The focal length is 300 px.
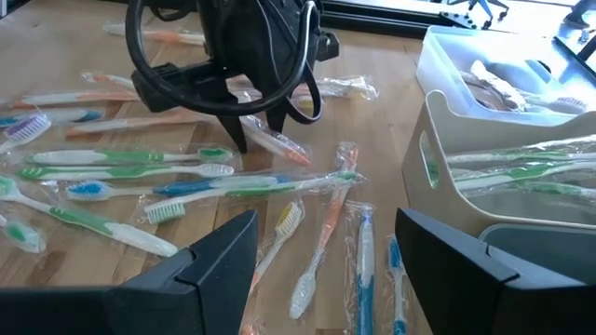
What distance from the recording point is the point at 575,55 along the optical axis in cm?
248.6

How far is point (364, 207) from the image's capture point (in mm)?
281

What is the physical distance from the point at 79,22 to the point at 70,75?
0.14 m

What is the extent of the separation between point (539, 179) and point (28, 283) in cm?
40.6

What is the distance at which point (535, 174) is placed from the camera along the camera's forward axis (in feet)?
0.86

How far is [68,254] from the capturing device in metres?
0.22

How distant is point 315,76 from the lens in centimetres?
41.6

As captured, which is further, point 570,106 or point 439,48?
point 439,48

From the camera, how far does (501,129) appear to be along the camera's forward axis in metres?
0.29

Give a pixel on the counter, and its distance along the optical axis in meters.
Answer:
(56,46), 0.393 meters

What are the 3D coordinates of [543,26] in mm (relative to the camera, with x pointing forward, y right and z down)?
(2862, 2281, -1353)

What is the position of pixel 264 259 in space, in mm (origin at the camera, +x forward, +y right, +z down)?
(239, -32, 72)

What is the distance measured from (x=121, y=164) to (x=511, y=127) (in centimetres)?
37.3

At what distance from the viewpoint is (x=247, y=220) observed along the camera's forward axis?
0.302 feet

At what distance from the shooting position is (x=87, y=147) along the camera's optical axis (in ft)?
0.95

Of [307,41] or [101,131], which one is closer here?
[307,41]

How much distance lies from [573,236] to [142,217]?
1.023ft

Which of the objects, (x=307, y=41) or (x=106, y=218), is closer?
(x=307, y=41)
